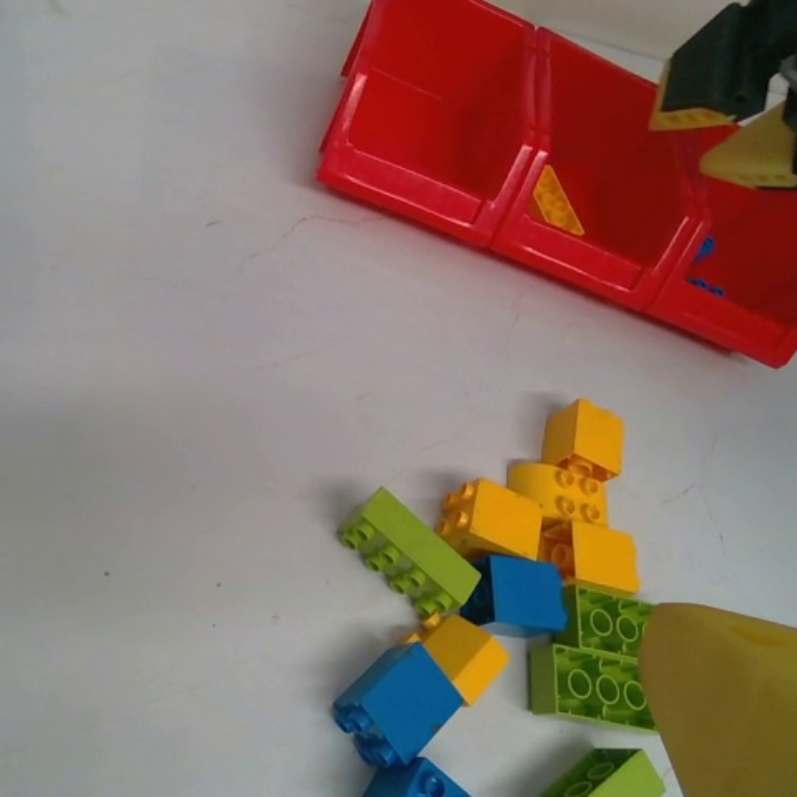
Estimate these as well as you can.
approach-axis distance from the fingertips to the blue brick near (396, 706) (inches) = 4.6
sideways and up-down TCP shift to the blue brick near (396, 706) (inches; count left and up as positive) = -1.4, -6.3
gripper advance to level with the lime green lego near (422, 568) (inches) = 6.6
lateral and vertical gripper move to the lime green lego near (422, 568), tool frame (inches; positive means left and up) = -2.1, -5.1
